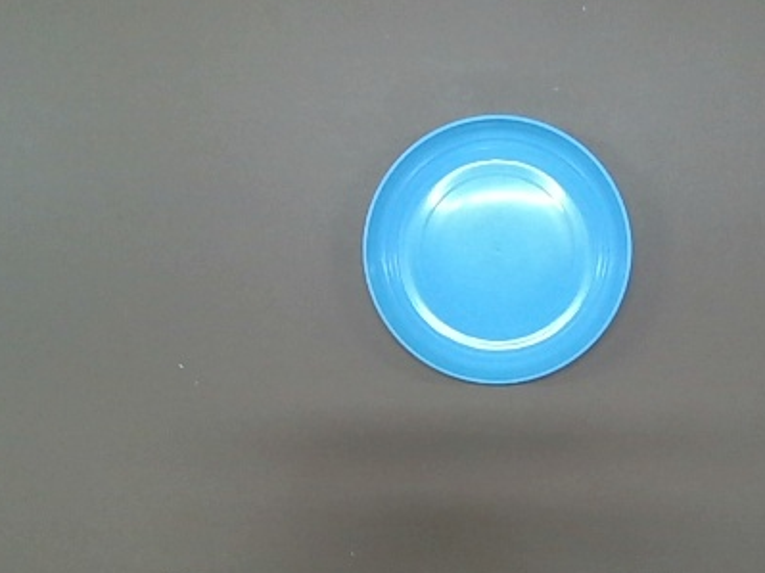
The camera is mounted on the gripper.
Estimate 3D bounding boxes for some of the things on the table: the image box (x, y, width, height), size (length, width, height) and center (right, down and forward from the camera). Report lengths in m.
1. blue plate: [362, 115, 271, 268]; [0.193, 0.192, 0.022]; [0.086, -0.027, 0.556] m

